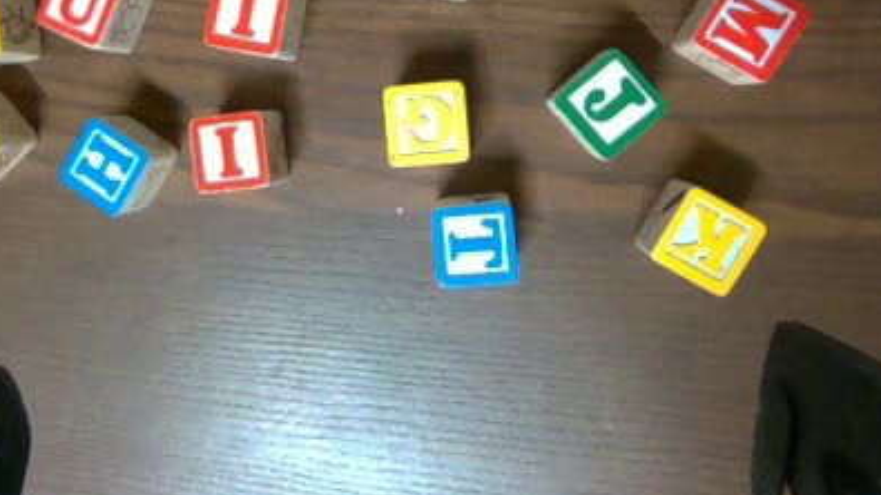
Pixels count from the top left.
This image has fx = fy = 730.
Question: If the photo were rotated 180 degrees, which side of the yellow-faced cube at (x=424, y=108) would the green-edged cube at (x=607, y=103) be on, right or left?
1) right 2) left
Answer: 2

Question: In the camera's view, would moving the gripper a little to the left bring it sideways nearer to the green-edged cube at (x=607, y=103)?
1) yes 2) no
Answer: 2

